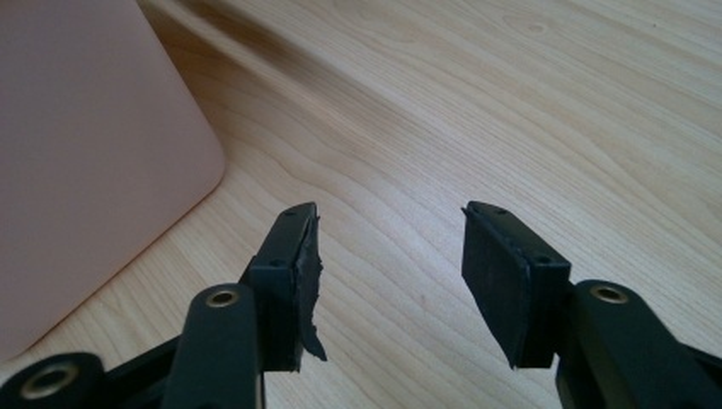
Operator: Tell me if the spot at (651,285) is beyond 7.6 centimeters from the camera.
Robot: Yes.
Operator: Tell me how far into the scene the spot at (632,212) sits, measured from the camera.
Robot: 0.184 meters.
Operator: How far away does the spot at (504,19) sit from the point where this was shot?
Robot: 0.251 meters.
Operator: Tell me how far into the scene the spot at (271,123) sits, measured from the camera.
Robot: 0.221 meters.
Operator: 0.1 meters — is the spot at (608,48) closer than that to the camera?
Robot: No.
